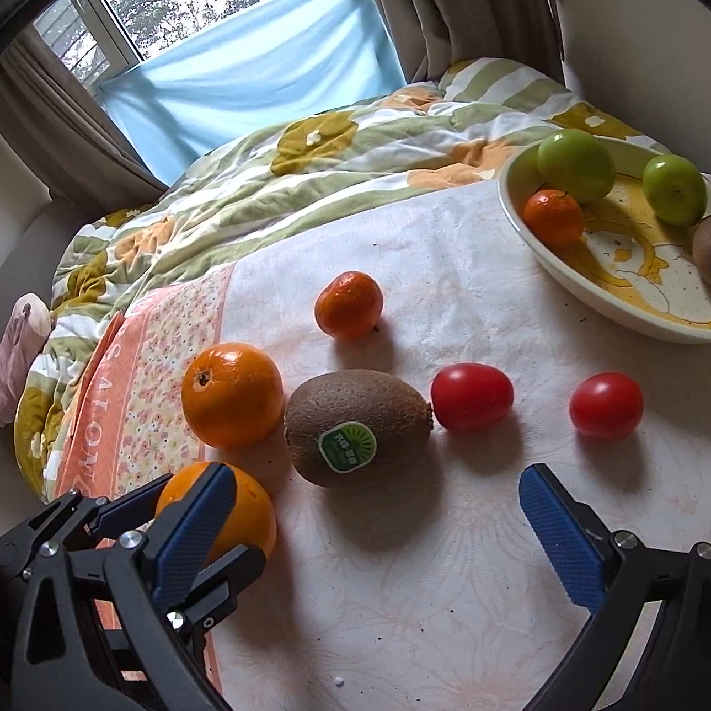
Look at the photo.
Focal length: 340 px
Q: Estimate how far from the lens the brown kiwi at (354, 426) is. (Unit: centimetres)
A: 12.3 centimetres
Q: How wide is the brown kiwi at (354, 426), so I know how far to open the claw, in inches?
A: 2.4 inches
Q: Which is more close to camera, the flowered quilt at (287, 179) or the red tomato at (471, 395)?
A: the red tomato
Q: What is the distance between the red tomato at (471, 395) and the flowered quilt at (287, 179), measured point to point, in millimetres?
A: 756 millimetres
